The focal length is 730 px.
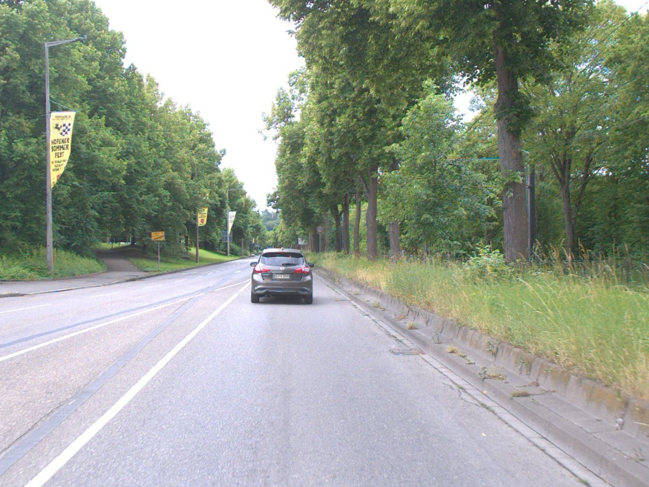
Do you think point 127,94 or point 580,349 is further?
point 127,94

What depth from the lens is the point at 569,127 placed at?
140ft

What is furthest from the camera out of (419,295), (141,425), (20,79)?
(20,79)

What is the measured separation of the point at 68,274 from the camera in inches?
1504

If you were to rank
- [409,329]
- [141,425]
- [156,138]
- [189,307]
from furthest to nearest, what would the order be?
[156,138] → [189,307] → [409,329] → [141,425]

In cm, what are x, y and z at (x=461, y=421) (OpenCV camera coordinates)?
(122, 153, 659)

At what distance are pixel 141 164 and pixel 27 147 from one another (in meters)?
13.6

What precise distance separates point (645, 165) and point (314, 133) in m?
15.2

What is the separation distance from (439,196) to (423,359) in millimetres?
13595

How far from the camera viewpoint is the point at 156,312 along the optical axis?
57.1ft

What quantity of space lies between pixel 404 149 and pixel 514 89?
905cm

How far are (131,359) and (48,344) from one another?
207 centimetres

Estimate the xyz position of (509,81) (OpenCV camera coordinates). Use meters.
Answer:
(3.85, -3.22, 15.39)

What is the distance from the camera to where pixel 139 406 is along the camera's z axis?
7.19m

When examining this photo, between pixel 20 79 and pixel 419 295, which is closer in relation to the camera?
pixel 419 295

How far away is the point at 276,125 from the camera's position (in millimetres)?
40245

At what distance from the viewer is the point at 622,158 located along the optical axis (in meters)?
35.6

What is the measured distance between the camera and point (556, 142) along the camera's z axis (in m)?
40.4

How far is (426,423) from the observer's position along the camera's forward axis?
6.63 m

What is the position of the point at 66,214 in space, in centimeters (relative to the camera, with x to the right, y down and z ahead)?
(-1680, -181, 4707)

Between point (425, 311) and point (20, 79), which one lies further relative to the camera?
point (20, 79)

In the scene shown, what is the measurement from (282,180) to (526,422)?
4674 cm

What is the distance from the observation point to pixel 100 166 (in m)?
38.6
